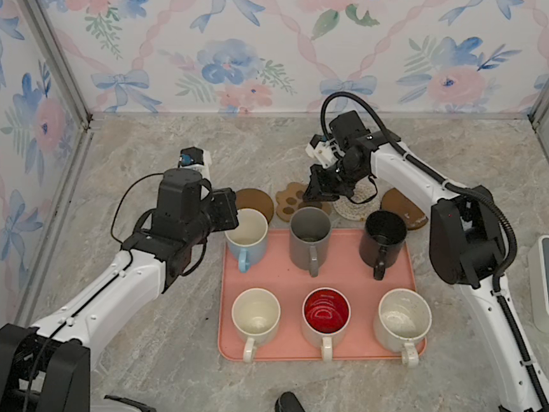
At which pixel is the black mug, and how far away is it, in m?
(382, 241), 0.970 m
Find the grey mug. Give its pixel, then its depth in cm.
(310, 230), 91.8 cm
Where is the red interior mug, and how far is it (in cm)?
(327, 312), 88.5 cm
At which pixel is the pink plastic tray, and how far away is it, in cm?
(346, 270), 95.3 cm
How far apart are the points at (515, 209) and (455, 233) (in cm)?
47.3
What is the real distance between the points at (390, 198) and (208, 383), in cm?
53.5
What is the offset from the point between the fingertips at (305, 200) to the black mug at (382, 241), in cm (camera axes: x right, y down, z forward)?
15.4, 7.5, -9.0
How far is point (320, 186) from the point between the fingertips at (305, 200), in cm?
10.9
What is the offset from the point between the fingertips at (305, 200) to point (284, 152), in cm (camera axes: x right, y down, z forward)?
-4.7, -11.0, 9.7
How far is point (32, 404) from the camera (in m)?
0.451
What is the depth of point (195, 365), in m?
0.846
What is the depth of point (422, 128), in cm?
120.8
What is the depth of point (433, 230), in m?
0.682
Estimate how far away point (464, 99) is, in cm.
122.7
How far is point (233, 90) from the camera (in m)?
1.202
